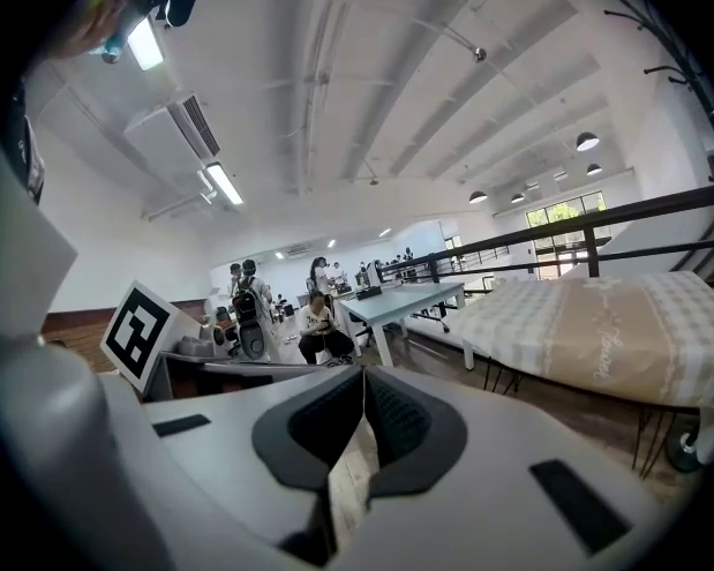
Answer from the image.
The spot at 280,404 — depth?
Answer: 0.2 feet.
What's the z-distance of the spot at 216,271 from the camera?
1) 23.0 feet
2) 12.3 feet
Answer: 2
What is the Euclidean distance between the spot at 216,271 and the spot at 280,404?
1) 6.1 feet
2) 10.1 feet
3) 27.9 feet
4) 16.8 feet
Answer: 4
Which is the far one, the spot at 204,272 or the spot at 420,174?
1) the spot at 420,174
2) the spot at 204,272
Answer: 1
